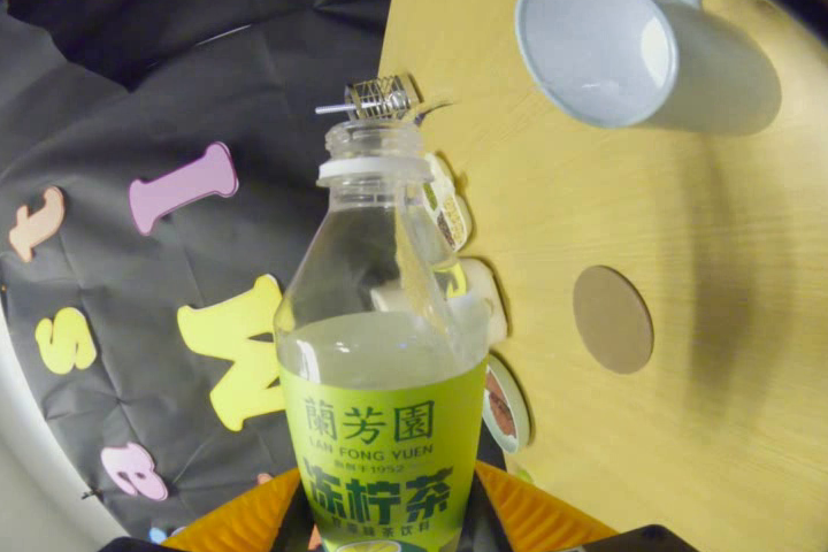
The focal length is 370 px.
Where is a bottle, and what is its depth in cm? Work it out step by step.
Pixel: (382, 345)
Edges: (278, 360), (483, 360)
Size in pixels = 483 − 278 = 205 px
Physical size ≈ 5.1 cm
Depth = focal length × physical size ÷ size in pixels = 370 × 5.1 ÷ 205 = 9.2 cm
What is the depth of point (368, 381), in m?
0.08
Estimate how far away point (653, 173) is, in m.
0.19
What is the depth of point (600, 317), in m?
0.32
